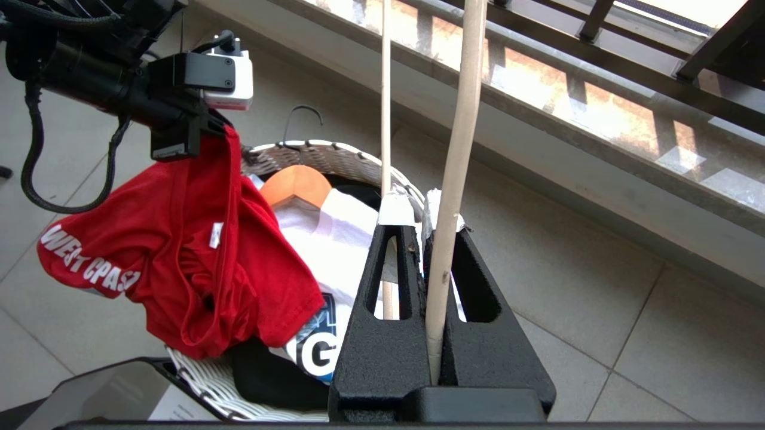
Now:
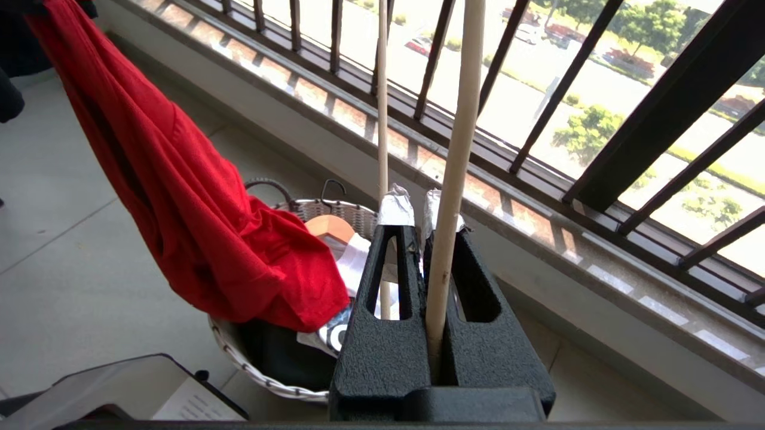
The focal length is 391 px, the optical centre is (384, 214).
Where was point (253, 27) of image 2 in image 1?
out of view
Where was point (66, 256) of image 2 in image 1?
hidden
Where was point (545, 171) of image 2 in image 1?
[650, 21]
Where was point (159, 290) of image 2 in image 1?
hidden
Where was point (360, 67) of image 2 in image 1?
out of view
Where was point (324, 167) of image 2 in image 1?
[324, 66]
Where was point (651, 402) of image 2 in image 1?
out of view
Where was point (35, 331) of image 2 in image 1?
[73, 302]
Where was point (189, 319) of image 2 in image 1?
hidden
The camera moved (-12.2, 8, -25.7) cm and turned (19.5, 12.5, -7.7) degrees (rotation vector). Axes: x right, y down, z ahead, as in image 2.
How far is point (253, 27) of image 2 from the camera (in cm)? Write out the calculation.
Match in image 1: out of view, so can't triangulate
Depth by eye ≈ 103.9 cm
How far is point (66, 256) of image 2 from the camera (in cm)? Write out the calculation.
Match in image 1: hidden, so can't triangulate
Depth by eye ≈ 95.2 cm
